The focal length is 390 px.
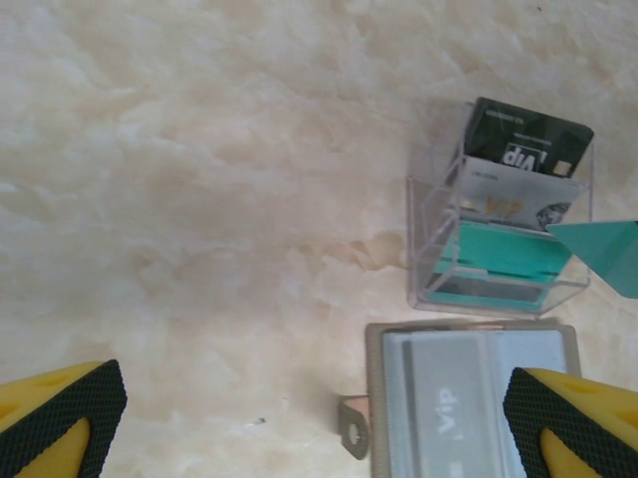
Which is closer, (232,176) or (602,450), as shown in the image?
(602,450)

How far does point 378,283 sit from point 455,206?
6.8 centimetres

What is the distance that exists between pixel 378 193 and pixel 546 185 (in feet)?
0.347

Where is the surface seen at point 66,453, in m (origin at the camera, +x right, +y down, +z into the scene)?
(-0.048, 0.041, 0.075)

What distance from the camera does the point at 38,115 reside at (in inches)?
8.70

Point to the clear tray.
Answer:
(429, 215)

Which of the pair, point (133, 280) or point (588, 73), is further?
point (588, 73)

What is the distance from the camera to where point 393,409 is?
0.228 meters

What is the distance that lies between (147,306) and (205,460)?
86 mm

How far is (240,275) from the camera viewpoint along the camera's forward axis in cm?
23.1

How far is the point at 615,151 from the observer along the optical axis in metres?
0.360

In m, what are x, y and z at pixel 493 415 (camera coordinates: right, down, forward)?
(0.114, 0.109, 0.245)

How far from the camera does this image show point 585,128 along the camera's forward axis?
249 millimetres

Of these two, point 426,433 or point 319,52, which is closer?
point 426,433

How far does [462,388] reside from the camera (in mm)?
242

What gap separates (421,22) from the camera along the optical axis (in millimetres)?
330

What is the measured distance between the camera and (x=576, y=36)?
38.9 cm

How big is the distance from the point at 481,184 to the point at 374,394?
141 mm
